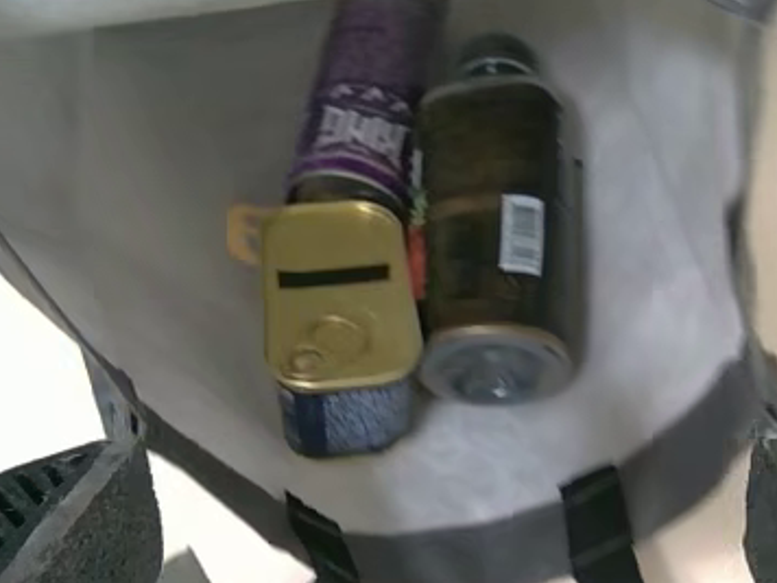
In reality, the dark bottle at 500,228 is 55 mm wide.
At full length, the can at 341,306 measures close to 101 mm.
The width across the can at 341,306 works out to 56 mm.
